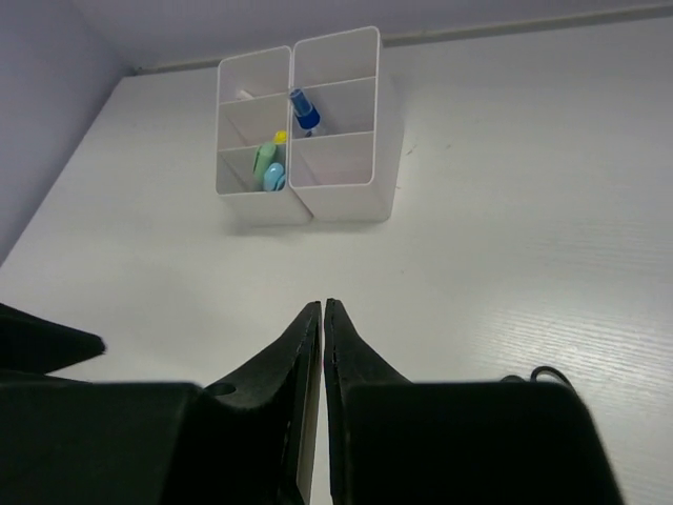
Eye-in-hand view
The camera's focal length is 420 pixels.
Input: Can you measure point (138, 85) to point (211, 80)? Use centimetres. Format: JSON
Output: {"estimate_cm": 18.9}
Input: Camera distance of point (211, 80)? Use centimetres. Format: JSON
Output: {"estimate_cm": 71.2}
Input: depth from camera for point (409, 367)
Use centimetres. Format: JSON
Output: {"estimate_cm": 37.7}
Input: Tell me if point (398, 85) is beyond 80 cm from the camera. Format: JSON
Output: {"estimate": false}
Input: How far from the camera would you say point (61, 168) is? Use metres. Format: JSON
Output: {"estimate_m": 0.767}
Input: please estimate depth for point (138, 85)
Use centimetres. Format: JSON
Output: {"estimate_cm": 79.4}
